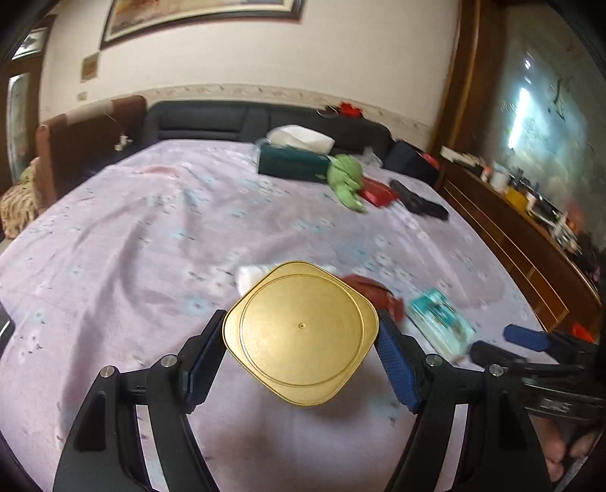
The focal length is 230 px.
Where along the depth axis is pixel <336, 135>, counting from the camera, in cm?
about 135.5 centimetres

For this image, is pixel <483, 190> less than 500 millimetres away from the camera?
no

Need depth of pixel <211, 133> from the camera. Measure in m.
about 1.314 metres

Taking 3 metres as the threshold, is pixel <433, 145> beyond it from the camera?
no

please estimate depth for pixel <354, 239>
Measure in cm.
about 31.6 centimetres

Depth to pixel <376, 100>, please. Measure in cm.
about 138.5 centimetres

